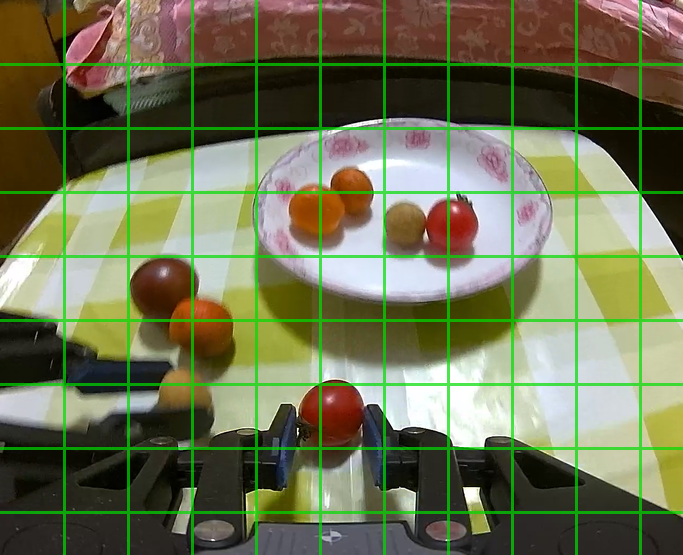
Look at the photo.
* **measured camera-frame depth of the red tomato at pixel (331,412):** 13.1 centimetres
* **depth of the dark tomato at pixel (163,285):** 19.8 centimetres
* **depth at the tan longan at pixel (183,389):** 15.9 centimetres
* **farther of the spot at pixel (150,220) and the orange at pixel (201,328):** the spot at pixel (150,220)
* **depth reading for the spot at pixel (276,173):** 25.9 centimetres
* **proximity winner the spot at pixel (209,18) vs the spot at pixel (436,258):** the spot at pixel (436,258)
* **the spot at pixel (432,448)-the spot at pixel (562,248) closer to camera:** the spot at pixel (432,448)
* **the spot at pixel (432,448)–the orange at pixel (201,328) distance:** 13.5 centimetres
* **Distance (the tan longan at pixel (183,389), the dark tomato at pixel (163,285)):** 6.5 centimetres
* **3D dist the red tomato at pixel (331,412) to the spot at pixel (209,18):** 34.2 centimetres
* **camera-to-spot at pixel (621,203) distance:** 24.6 centimetres
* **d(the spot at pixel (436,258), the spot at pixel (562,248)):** 8.7 centimetres
